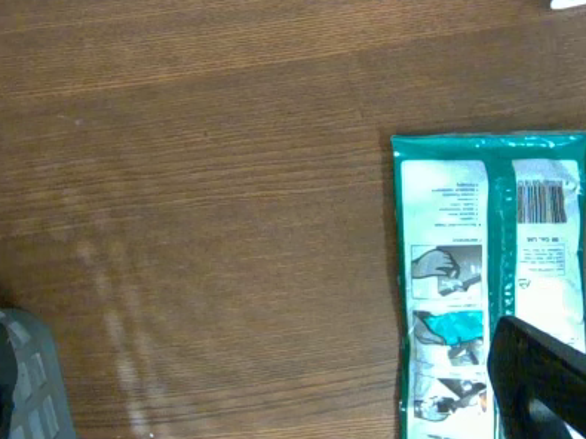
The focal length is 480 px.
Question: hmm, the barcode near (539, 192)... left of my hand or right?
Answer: right

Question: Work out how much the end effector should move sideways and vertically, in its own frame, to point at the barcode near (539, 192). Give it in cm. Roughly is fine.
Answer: right by 21 cm and down by 9 cm

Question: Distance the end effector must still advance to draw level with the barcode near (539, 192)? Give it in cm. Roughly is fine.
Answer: 24 cm

